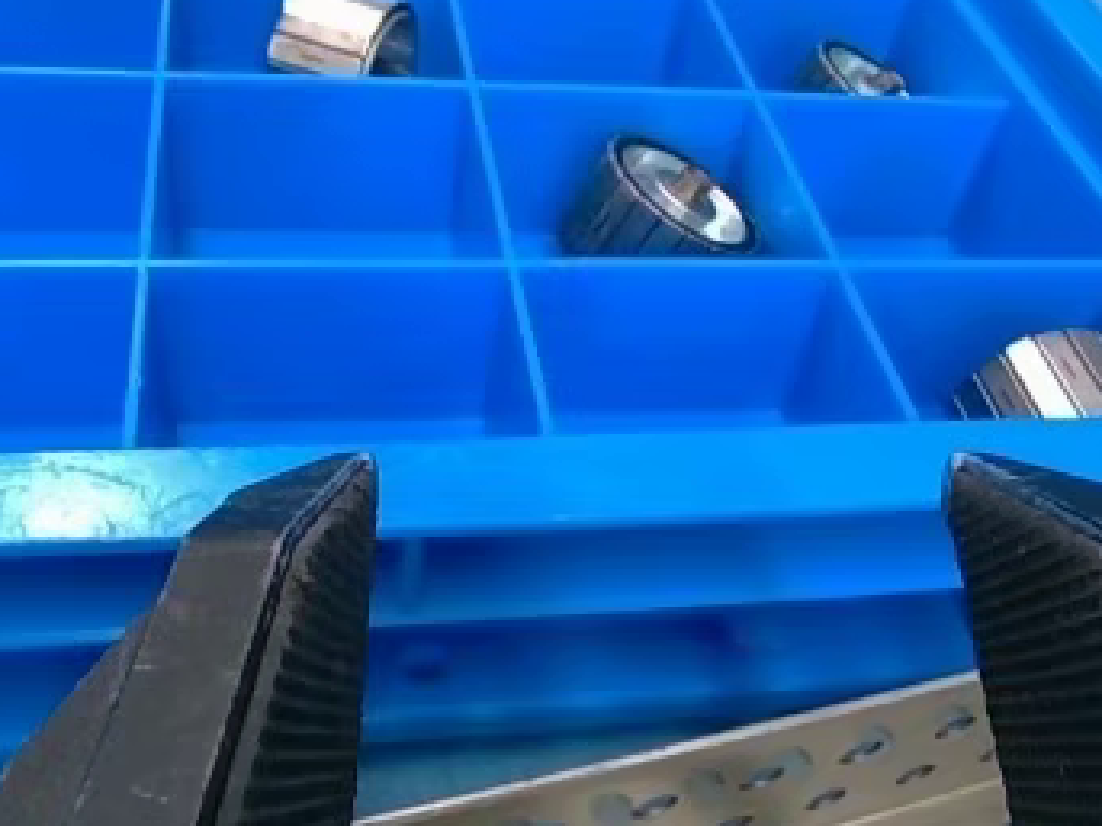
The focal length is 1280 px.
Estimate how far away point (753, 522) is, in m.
0.147
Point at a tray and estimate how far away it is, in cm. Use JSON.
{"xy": [204, 300], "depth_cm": 18.9}
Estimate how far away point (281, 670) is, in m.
0.072
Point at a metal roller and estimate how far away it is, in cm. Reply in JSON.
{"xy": [647, 204], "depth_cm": 22.3}
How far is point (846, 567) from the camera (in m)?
0.161
